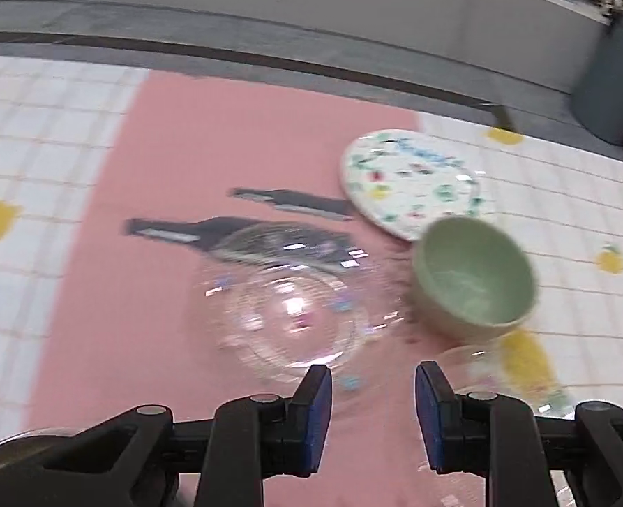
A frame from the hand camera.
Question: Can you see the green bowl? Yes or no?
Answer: yes

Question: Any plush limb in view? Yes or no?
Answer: no

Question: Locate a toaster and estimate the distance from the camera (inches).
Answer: no toaster in this image

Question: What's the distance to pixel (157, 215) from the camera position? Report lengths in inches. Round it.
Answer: 15 in

